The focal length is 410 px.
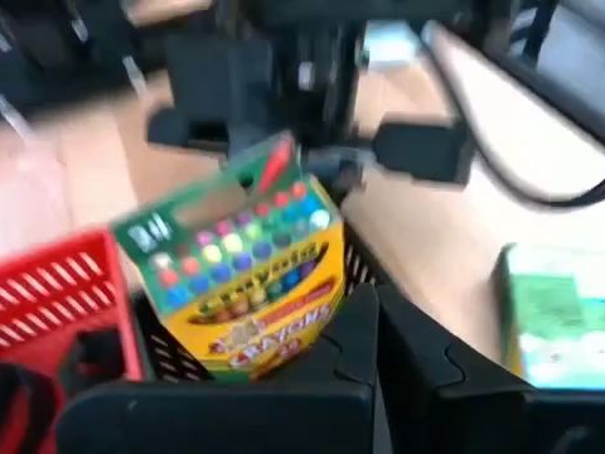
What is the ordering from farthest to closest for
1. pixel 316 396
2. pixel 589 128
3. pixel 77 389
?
pixel 589 128
pixel 77 389
pixel 316 396

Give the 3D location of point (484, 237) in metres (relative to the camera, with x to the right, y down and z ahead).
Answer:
(0.118, 0.007, 0.256)

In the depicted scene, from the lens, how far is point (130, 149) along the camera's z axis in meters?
0.341

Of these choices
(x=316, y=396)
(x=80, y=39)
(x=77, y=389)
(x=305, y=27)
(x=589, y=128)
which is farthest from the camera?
(x=80, y=39)

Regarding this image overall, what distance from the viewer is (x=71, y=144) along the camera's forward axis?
352 millimetres

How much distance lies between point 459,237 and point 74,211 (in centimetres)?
27.0

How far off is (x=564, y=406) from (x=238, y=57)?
164mm

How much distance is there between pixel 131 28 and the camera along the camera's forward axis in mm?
390

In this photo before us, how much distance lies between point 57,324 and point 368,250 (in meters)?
0.181

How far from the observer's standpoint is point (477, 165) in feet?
0.970

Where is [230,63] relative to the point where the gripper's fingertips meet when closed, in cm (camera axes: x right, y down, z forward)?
(-4.7, -8.6, 5.8)

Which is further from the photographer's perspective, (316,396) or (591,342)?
(591,342)

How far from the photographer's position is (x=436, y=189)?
28.4 cm

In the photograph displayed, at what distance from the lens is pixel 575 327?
0.184 meters

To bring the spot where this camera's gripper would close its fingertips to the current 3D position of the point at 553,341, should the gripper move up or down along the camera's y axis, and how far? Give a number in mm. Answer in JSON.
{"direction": "down", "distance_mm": 33}

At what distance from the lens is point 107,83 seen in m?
0.379

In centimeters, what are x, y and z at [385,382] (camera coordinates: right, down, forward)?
(1.8, 3.4, 8.7)

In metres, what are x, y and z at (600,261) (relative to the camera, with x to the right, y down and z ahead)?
(0.156, 0.018, 0.201)

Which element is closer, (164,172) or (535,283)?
(535,283)

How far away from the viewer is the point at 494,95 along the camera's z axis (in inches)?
13.43

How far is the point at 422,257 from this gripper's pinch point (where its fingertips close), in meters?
0.155

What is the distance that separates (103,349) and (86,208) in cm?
14.4

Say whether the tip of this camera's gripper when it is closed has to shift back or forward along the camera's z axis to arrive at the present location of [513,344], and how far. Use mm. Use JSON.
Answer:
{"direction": "forward", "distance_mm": 84}

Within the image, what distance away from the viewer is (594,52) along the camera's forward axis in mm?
1681

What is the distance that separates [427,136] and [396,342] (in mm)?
117

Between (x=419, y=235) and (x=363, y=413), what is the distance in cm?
23.9
